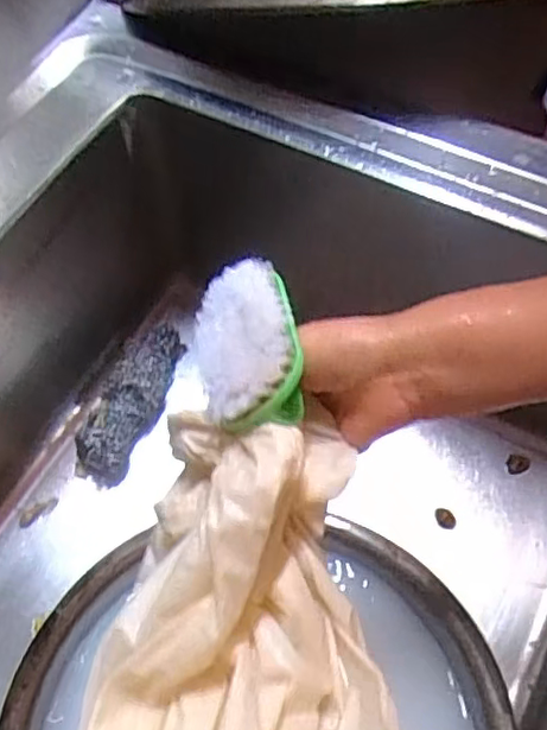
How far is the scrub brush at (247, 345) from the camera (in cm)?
37.2
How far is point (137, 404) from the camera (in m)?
0.685
